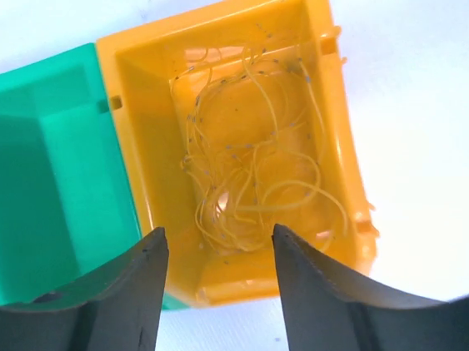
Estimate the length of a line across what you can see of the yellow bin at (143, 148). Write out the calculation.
Physical size ≈ 11.6 cm
Opposite edges: (129, 176), (348, 123)
Size in the image = √((348 − 129)² + (176 − 123)²) = 225 px
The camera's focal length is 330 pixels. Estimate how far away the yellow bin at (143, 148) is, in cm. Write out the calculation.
Depth = focal length × physical size / size in the image = 330 × 11.6 / 225 = 17.0 cm
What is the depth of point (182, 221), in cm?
21.8
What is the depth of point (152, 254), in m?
0.116
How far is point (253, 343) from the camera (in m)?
0.265
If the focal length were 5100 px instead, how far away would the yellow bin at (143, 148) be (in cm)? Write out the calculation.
Depth = focal length × physical size / size in the image = 5100 × 11.6 / 225 = 262.9 cm
